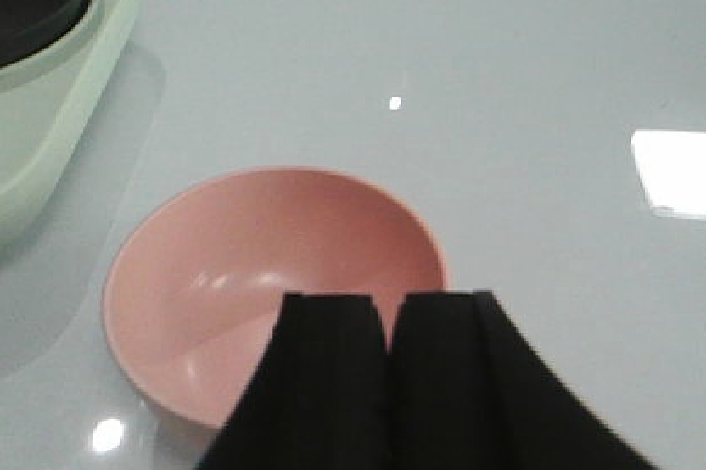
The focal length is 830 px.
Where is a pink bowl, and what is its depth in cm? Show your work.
Position in the image: (199, 279)
Edges: (114, 354), (401, 205)
Size in pixels = √((401 − 114)² + (354 − 205)²) = 323 px
Actual size ≈ 13.7 cm
Distance = focal length × actual size / size in pixels = 830 × 13.7 / 323 = 35.2 cm
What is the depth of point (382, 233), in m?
0.380
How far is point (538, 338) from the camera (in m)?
0.389
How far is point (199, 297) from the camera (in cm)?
37.3
